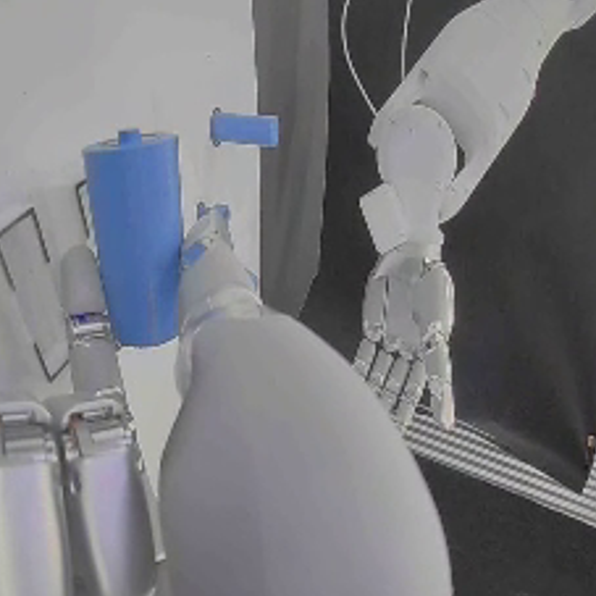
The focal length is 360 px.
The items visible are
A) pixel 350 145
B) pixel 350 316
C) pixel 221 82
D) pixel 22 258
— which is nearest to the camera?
pixel 22 258

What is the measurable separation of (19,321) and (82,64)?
0.309 feet

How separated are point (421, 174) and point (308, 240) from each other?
0.359 meters

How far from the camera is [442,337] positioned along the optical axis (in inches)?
12.80

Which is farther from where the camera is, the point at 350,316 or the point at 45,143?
the point at 350,316

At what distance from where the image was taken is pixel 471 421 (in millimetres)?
1102

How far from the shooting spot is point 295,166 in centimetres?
50.6

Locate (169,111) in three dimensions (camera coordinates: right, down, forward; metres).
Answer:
(-0.069, -0.089, 0.188)

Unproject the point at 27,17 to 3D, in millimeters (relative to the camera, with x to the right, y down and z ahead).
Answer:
(-92, -92, 93)

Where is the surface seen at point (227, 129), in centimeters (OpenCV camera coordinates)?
(-4.3, -9.1, 22.7)

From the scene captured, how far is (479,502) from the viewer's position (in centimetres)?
91.0

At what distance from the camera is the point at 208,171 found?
241 millimetres

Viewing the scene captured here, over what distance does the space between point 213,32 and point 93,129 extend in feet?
0.450

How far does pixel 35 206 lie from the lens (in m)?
0.109

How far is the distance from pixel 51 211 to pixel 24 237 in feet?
0.045

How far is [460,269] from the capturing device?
39.30 inches

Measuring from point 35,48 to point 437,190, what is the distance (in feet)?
1.067

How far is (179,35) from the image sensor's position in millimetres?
190

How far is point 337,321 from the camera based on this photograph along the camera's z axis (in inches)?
43.15

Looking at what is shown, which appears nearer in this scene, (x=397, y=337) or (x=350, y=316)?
(x=397, y=337)

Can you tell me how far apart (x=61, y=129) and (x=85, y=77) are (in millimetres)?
24

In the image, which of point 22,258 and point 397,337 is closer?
point 22,258

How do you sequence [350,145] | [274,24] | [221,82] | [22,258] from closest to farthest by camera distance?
[22,258] < [221,82] < [274,24] < [350,145]
